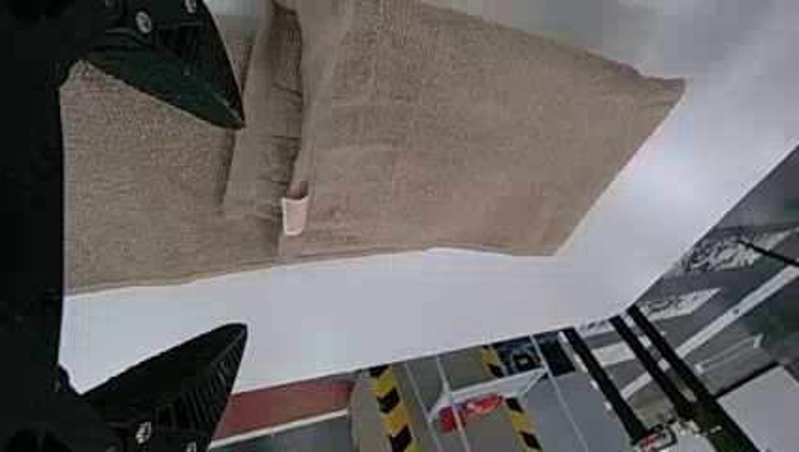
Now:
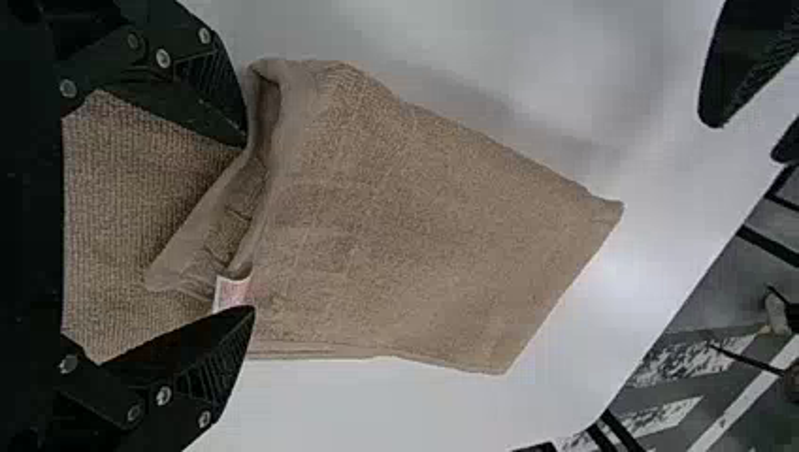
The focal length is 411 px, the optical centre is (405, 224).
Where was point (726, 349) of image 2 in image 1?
[756, 244]
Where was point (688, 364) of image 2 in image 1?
[714, 258]
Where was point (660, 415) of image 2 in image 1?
[676, 303]
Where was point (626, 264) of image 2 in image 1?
[683, 173]
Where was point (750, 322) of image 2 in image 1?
[788, 220]
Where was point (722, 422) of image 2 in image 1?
[736, 311]
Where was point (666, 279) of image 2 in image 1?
[719, 186]
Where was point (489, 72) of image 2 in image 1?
out of view
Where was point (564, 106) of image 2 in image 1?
[655, 22]
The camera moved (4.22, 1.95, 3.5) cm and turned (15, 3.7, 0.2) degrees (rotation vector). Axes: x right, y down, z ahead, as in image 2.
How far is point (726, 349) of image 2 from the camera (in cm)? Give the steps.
Match in image 1: (756, 244)
Lens distortion: small
With the camera's turn undone = (756, 244) rotated by (-15, -3.7, -0.2) degrees = (727, 351)
Shift in y = 351 - 349 = 2 px, too small to triangulate
Estimated depth ≈ 303.5 cm
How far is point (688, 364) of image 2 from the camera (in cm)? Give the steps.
Match in image 1: (714, 258)
Lens distortion: small
With the camera's turn undone = (714, 258) rotated by (-15, -3.7, -0.2) degrees = (690, 366)
Shift in x = 690 - 688 = 2 px, too small to triangulate
Estimated depth ≈ 300.0 cm
